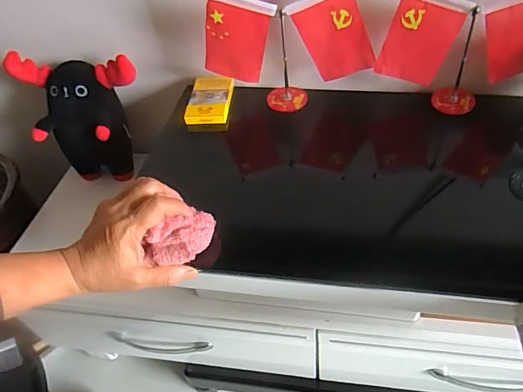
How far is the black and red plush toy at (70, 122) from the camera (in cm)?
65.7
